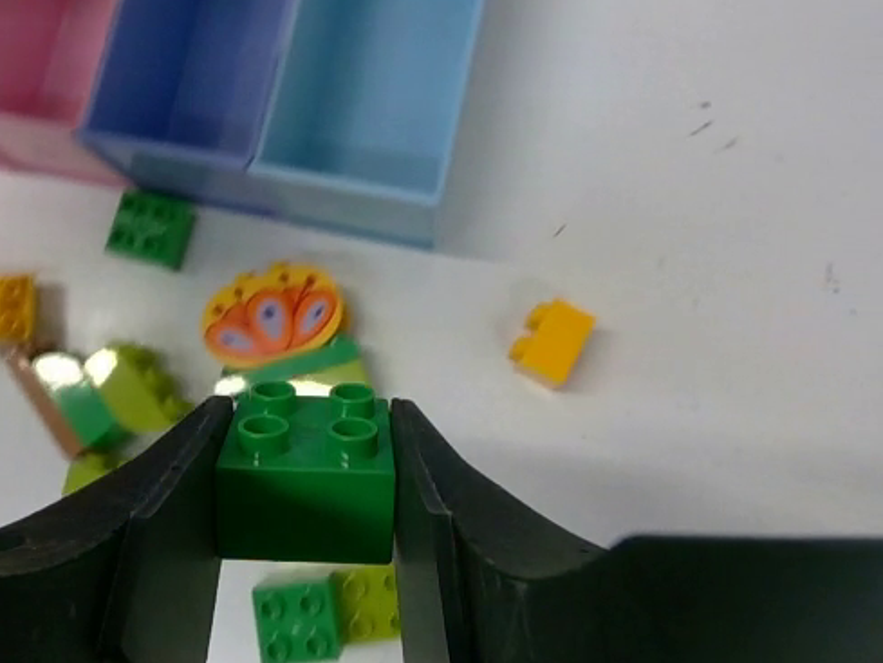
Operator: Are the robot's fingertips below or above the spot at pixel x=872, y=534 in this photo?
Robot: above
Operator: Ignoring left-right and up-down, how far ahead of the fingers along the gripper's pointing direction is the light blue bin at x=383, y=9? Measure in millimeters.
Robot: 266
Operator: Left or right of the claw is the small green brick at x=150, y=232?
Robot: left
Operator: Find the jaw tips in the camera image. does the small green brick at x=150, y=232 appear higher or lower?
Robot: higher
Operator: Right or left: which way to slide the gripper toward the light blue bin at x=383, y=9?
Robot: right
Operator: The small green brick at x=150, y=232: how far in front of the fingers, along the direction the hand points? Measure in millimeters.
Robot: 167
